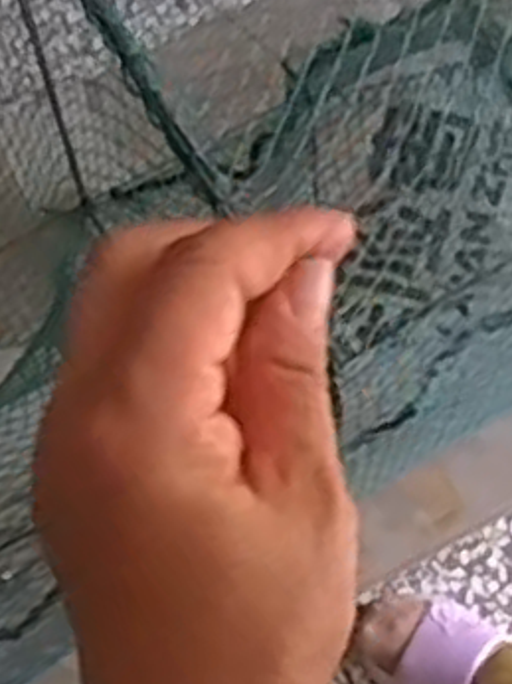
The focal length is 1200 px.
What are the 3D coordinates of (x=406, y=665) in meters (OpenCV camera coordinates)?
(0.144, 0.310, 1.136)

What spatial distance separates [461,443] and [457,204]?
0.406ft

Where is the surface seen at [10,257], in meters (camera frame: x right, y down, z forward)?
(-0.122, -0.042, 0.598)

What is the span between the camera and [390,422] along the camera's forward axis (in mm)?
566

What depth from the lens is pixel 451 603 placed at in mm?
1154

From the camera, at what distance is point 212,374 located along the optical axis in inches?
9.23

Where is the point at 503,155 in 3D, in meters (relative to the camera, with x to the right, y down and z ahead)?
(0.125, -0.094, 0.607)

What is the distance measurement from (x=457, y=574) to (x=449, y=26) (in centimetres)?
71.0

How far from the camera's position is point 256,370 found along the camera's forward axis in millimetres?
253

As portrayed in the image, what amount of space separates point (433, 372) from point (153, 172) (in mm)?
170

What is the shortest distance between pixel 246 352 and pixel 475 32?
41.6 centimetres

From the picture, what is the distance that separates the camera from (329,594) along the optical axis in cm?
23.7

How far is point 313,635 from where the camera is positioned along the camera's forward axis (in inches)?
9.21

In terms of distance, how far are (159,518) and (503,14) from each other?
1.539 ft

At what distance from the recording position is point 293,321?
25.6cm

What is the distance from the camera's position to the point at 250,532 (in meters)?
0.228

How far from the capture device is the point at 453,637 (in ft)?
3.684
